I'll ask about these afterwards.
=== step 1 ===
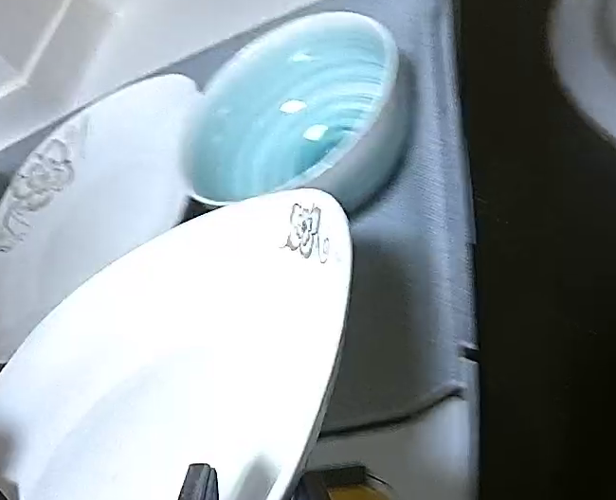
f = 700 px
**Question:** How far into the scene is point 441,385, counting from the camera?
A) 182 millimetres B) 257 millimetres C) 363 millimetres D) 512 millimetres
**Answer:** B

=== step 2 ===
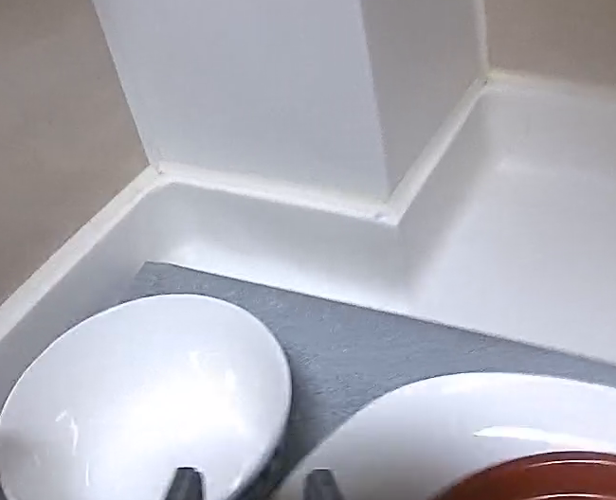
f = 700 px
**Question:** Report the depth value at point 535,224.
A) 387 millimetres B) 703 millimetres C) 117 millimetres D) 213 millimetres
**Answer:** A

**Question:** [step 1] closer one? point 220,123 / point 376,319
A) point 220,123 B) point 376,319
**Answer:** B

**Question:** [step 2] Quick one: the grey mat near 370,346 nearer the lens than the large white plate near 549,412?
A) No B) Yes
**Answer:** A

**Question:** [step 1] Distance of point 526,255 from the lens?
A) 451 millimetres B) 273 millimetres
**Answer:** B

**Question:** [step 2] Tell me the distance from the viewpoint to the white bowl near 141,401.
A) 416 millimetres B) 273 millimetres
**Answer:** B

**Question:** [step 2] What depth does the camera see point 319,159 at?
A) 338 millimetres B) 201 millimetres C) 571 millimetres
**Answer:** A

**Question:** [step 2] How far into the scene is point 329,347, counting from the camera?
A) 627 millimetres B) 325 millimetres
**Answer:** B

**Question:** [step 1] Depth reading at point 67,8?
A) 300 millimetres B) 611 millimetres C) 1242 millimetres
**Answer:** B

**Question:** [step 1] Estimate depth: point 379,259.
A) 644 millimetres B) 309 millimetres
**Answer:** B

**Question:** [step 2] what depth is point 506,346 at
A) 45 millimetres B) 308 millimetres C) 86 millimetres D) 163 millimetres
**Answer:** B

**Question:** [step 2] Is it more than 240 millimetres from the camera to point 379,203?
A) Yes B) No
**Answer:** A

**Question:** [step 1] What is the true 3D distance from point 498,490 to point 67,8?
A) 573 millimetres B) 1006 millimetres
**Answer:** A

